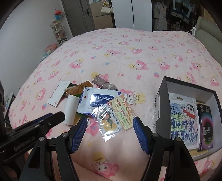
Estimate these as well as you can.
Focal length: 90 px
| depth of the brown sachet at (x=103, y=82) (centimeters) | 36.0 |
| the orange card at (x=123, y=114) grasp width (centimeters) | 5.2 |
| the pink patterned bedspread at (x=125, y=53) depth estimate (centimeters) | 47.6 |
